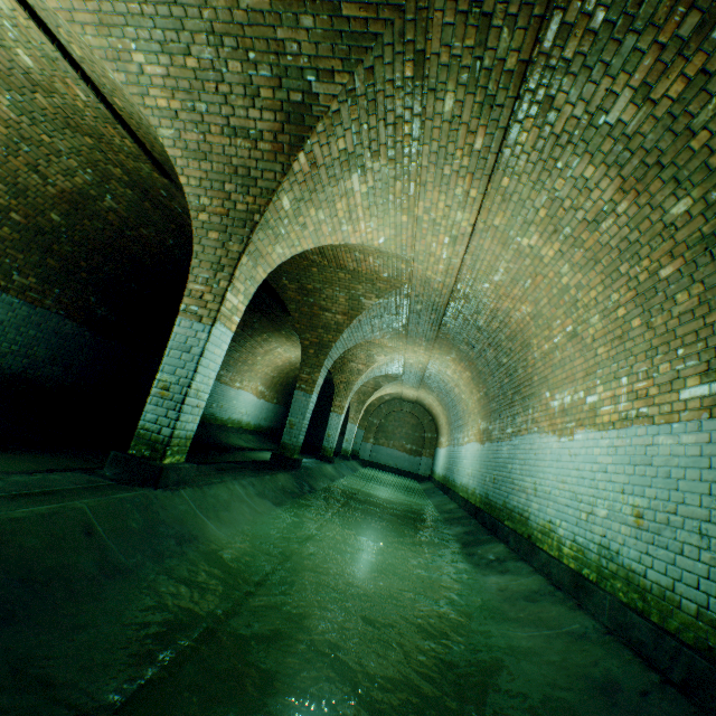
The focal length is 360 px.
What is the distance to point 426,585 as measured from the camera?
442 centimetres

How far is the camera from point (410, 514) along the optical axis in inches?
379

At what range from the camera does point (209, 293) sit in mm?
4191

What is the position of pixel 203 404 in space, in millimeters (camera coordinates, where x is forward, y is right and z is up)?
(4289, -1856, -556)

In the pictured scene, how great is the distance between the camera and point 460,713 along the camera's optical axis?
2.26m

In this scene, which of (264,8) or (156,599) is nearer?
(156,599)

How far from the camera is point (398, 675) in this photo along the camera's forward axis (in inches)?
97.7

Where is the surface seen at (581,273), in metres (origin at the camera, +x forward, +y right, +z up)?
(4.35, 2.71, 1.03)

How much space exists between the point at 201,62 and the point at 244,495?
5.09m

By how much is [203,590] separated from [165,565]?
0.38m

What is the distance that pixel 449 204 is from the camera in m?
4.76

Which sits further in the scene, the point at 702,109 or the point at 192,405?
the point at 192,405

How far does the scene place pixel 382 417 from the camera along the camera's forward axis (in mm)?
23281

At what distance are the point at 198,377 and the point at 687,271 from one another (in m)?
4.79

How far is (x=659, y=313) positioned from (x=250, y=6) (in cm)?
461

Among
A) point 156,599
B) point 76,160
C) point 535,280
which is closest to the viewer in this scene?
point 156,599

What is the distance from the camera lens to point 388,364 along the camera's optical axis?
14000mm

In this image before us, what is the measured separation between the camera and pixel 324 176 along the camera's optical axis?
427cm

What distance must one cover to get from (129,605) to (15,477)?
5.40 feet

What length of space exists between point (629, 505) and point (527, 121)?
3.81m

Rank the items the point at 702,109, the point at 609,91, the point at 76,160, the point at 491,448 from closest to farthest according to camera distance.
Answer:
the point at 702,109 < the point at 609,91 < the point at 76,160 < the point at 491,448

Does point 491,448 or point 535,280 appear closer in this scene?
point 535,280

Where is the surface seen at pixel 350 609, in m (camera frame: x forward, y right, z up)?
(3.26, -0.07, -2.29)
